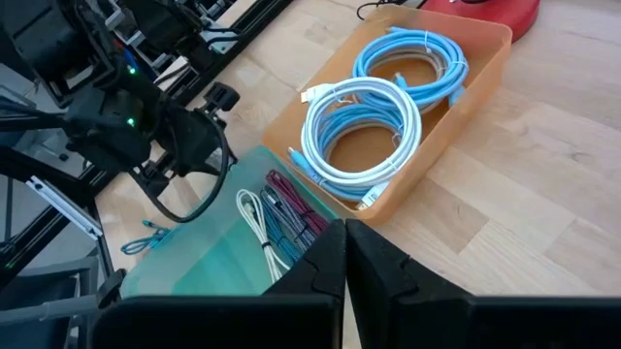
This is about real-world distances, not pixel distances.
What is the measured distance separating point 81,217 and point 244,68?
0.411 meters

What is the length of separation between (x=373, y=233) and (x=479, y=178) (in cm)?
29.2

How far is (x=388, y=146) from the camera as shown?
395 millimetres

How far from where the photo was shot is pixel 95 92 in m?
0.308

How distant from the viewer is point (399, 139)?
386mm

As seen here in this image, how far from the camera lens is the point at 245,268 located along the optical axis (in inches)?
16.08

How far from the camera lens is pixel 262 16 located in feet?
2.144

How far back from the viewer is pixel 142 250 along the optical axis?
0.506 meters

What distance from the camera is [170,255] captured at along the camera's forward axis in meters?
0.422

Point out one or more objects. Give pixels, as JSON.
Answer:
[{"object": "orange bin", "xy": [482, 72]}]

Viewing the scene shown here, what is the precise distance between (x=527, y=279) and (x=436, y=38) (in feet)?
0.945

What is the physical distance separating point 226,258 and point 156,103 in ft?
0.709

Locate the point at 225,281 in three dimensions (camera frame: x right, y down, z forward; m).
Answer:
(-0.113, 0.137, 0.413)

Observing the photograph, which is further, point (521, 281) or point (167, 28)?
point (167, 28)

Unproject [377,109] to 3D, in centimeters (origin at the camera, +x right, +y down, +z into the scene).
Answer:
(7.9, -8.2, 38.0)

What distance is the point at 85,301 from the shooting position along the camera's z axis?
3.270ft

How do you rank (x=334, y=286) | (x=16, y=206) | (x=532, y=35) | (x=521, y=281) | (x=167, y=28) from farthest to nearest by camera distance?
1. (x=16, y=206)
2. (x=167, y=28)
3. (x=532, y=35)
4. (x=521, y=281)
5. (x=334, y=286)
